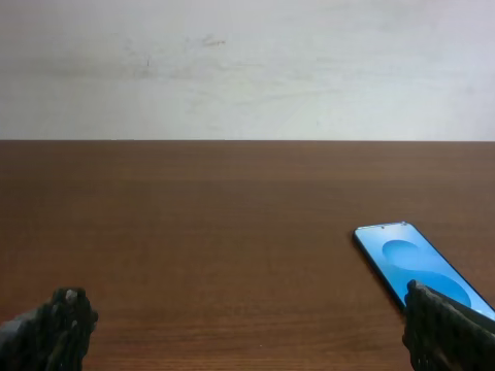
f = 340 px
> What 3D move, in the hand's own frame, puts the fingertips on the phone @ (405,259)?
It's 0.158 m to the right, 0.145 m down and 0.203 m forward in the gripper's frame.
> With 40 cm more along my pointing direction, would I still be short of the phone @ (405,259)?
No.
